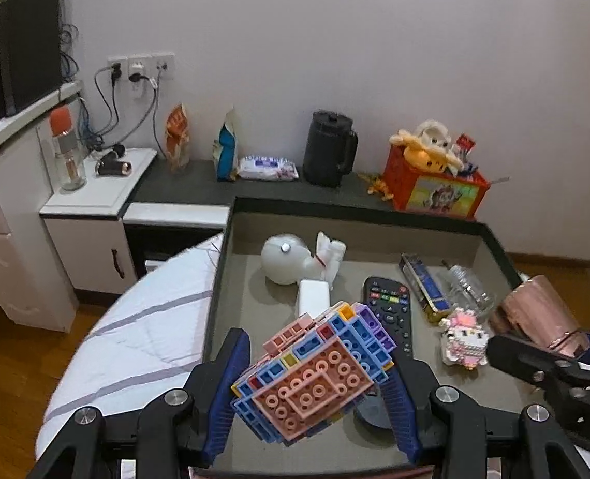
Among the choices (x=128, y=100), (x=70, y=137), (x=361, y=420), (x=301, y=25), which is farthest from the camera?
(x=128, y=100)

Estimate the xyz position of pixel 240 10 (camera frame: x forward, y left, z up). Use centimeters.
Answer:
(78.6, 17.2, 70.6)

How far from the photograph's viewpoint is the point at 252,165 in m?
1.044

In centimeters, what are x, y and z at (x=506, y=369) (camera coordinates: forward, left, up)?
(12.3, -10.4, -6.3)

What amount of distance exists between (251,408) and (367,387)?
0.111ft

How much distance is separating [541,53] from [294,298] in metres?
1.364

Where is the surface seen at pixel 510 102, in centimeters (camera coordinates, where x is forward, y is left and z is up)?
(96.9, -84.6, 55.9)

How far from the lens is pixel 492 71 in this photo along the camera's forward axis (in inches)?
35.36

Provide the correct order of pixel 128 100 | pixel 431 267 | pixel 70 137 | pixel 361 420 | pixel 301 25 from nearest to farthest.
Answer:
pixel 361 420
pixel 431 267
pixel 70 137
pixel 301 25
pixel 128 100

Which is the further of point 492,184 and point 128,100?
point 492,184

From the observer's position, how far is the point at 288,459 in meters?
0.170

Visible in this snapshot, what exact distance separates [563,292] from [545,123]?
1081 millimetres

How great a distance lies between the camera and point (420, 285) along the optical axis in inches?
11.34

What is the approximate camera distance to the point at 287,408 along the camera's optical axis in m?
0.081

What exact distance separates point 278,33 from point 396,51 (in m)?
0.388

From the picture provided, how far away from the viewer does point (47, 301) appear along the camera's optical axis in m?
0.803

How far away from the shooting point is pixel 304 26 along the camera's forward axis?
32.79 inches

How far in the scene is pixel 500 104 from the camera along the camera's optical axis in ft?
3.212

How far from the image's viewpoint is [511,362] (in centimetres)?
12.0

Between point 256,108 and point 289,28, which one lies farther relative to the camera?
point 256,108

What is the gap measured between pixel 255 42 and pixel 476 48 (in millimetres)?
763

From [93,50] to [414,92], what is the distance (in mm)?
1132

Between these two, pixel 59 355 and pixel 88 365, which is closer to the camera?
pixel 88 365
